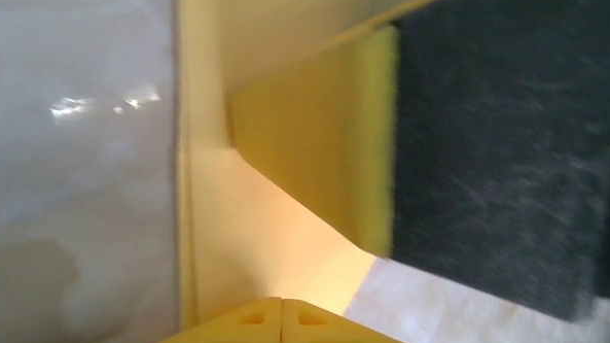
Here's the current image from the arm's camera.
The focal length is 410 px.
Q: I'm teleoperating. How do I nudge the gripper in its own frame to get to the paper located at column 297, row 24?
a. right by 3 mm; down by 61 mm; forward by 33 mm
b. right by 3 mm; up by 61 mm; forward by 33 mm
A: b. right by 3 mm; up by 61 mm; forward by 33 mm
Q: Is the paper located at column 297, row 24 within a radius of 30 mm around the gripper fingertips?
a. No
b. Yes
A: a. No
